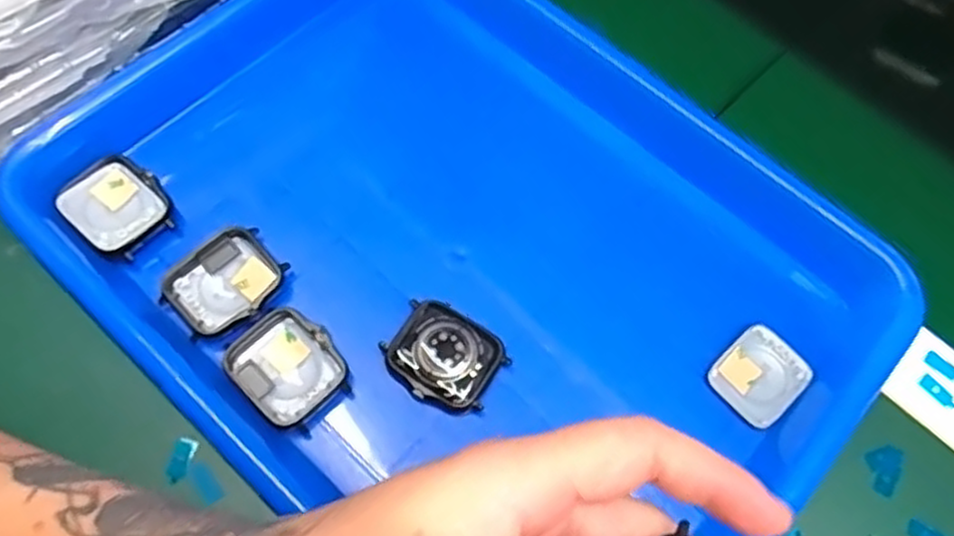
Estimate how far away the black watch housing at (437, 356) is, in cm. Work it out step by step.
Edge pixels: (380, 343), (482, 408)
Real span ≈ 5.0 cm
Span in pixels = √((482 − 380)² + (408 − 343)²) = 121 px
Focal length ≈ 730 px
Distance from the camera = focal length × real span ÷ span in pixels = 730 × 5.0 ÷ 121 = 30.2 cm
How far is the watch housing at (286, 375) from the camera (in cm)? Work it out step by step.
Edge pixels: (250, 327), (318, 411)
Real span ≈ 4.4 cm
Span in pixels = √((318 − 250)² + (411 − 327)²) = 108 px
Distance from the camera = focal length × real span ÷ span in pixels = 730 × 4.4 ÷ 108 = 29.7 cm
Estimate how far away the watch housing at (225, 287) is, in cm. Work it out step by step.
Edge pixels: (171, 306), (258, 230)
Real span ≈ 4.9 cm
Span in pixels = √((258 − 171)² + (306 − 230)²) = 116 px
Distance from the camera = focal length × real span ÷ span in pixels = 730 × 4.9 ÷ 116 = 30.8 cm
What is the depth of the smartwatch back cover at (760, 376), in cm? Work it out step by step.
Edge pixels: (727, 348), (789, 407)
Real span ≈ 3.7 cm
Span in pixels = √((789 − 727)² + (407 − 348)²) = 86 px
Distance from the camera = focal length × real span ÷ span in pixels = 730 × 3.7 ÷ 86 = 31.4 cm
